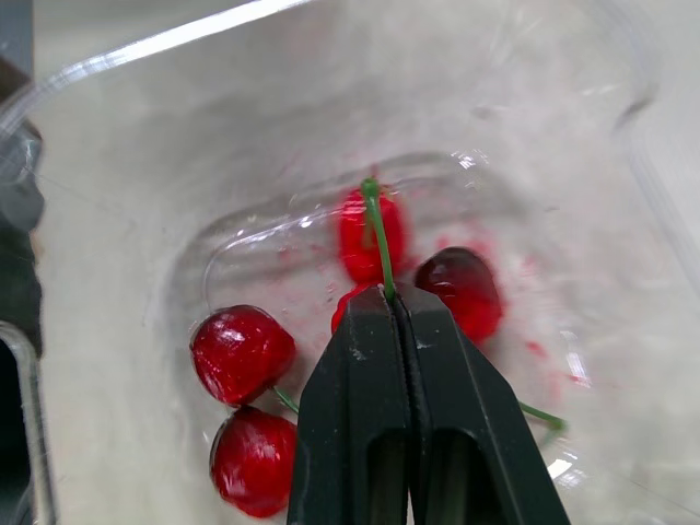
Question: Depth reading at the spot at (571,427) in metres?
Answer: The spot at (571,427) sits about 0.128 metres away.

Question: Work out whether the spot at (162,335) or the spot at (243,474) is the more distant one.
Answer: The spot at (162,335) is deeper.

Question: I need to know which of the spot at (593,487) and the spot at (66,197) is farther from the camera.
Answer: It's the spot at (66,197).

